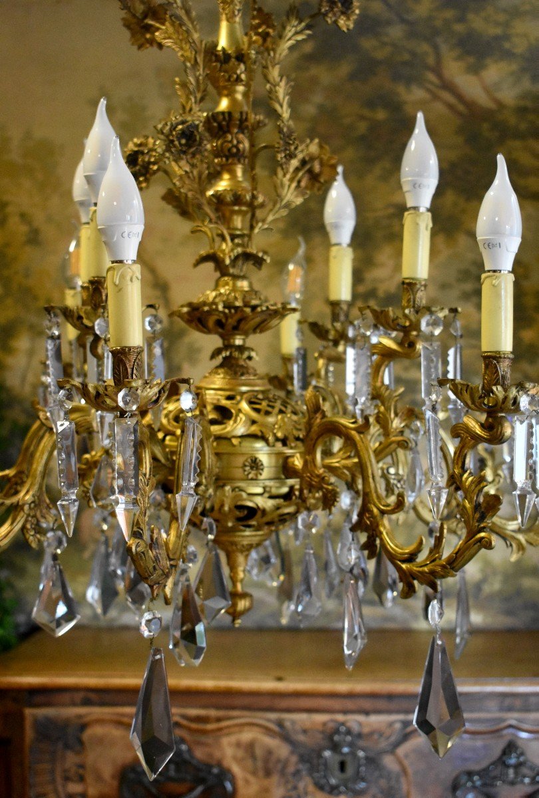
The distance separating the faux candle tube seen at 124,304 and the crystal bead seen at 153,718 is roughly 349mm.
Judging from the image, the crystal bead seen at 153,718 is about 111mm long.
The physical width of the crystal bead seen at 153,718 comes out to 31mm.
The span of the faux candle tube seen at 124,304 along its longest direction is 64mm.
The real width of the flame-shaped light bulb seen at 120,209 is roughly 35mm.
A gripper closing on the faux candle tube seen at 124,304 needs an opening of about 26mm.
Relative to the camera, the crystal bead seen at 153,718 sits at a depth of 1108mm.
